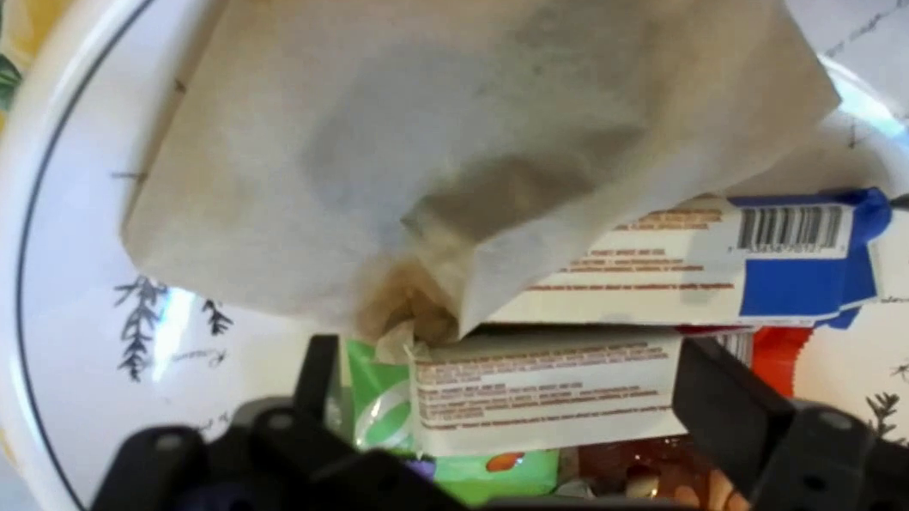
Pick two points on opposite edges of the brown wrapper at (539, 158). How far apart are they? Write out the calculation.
Actual size: about 14.7 cm
Endpoints: (155, 158), (777, 158)
Size in pixels = 777 - 155 = 622 px
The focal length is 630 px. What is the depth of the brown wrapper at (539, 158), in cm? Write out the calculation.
Distance = focal length * actual size / size in pixels = 630 * 14.7 / 622 = 14.9 cm
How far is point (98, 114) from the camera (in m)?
0.148
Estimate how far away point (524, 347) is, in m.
0.195
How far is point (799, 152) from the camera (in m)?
0.174
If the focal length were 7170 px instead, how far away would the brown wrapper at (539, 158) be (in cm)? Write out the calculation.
Distance = focal length * actual size / size in pixels = 7170 * 14.7 / 622 = 169.5 cm
